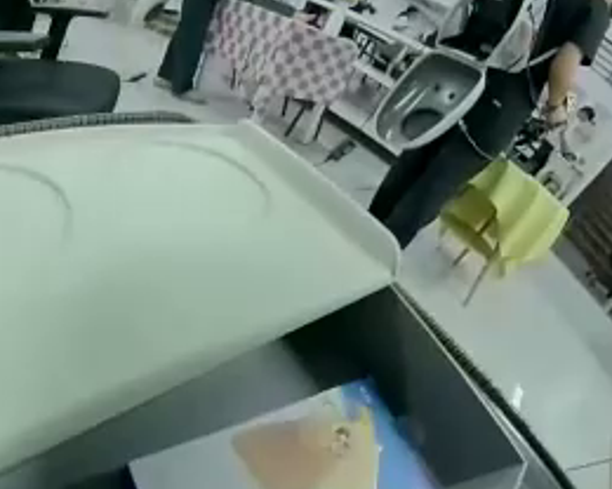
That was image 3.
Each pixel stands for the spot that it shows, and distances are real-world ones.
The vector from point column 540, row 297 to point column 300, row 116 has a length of 7.7 feet.
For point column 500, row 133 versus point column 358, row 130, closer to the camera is point column 500, row 133.
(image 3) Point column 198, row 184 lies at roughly 0.6 feet from the camera.
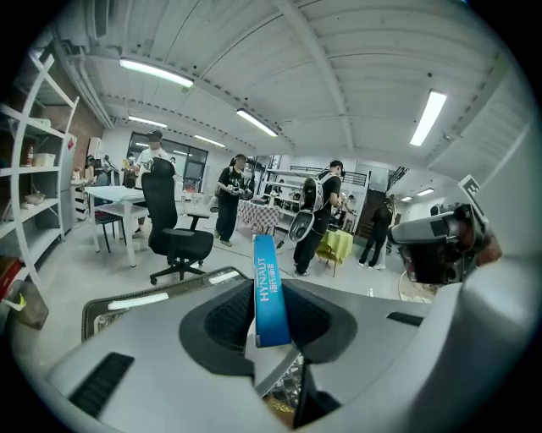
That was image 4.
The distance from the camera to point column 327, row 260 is 7.7 feet.
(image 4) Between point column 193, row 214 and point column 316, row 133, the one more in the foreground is point column 193, row 214.
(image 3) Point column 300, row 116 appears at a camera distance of 9.0 feet.
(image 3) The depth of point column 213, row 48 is 8.0 feet.
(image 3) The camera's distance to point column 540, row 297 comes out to 9.3 feet.
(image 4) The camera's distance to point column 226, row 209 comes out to 7.0 feet.
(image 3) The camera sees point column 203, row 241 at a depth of 0.5 feet.
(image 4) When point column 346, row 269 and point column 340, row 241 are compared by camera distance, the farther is point column 346, row 269.
